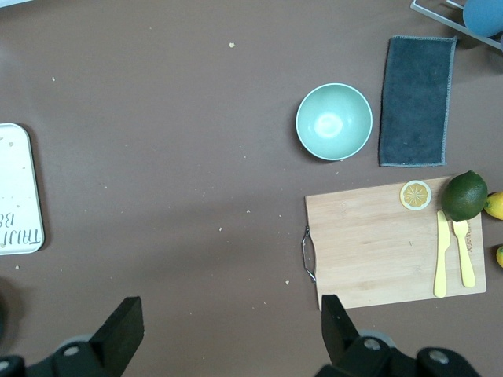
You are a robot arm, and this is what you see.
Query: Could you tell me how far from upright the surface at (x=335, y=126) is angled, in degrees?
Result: ~84 degrees
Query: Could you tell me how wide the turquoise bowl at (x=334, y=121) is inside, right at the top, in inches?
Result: ~4.8 inches
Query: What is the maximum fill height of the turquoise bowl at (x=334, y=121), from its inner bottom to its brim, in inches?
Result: ~1.6 inches
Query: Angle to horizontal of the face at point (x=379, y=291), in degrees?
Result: ~1 degree
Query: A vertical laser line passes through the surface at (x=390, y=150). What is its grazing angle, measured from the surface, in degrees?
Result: ~90 degrees
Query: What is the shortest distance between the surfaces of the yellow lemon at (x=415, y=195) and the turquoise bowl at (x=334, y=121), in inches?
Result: ~4.7 inches
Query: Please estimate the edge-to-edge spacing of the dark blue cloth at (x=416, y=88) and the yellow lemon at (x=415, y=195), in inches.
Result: ~0.9 inches
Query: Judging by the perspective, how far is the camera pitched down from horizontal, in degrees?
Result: ~84 degrees
